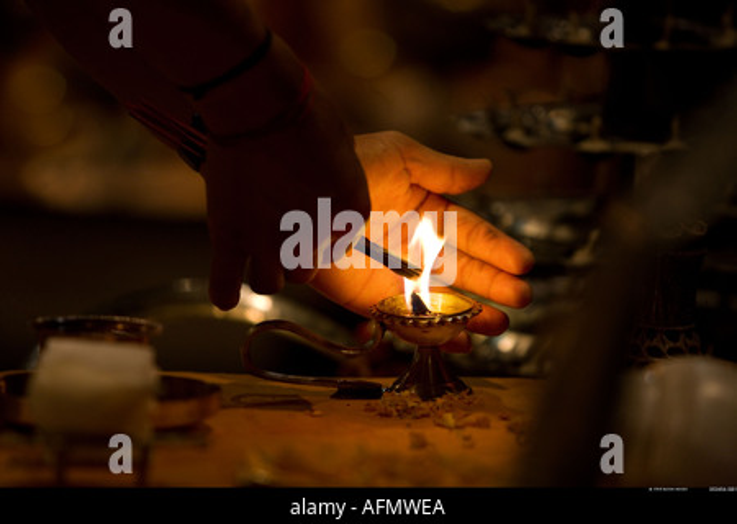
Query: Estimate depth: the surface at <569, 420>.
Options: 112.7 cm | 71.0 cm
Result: 71.0 cm
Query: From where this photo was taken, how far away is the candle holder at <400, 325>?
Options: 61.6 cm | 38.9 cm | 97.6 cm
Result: 97.6 cm
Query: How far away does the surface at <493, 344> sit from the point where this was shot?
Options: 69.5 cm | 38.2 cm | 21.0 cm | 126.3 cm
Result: 126.3 cm
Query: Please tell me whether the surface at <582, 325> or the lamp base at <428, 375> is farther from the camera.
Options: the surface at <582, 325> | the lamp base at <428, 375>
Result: the lamp base at <428, 375>
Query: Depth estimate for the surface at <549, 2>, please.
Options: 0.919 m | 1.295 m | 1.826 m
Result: 1.295 m
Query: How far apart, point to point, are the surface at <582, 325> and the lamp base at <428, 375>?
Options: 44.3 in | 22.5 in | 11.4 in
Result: 11.4 in
